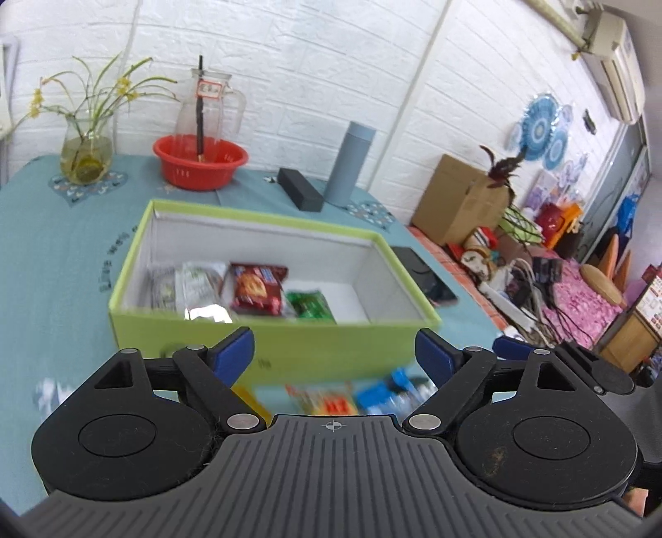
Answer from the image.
Distance (the spot at (136, 200), the cardboard box at (459, 199)) (inches)	31.5
farther from viewpoint the spot at (136, 200) vs the orange packet at (327, 399)	spot at (136, 200)
depth reading for the silver packet at (195, 286) (inches)	10.2
relative depth the black case at (300, 188) wrt the green packet at (310, 306) (inches)	10.4
the silver packet at (195, 286) → the black case at (300, 188) length (inches)	14.8
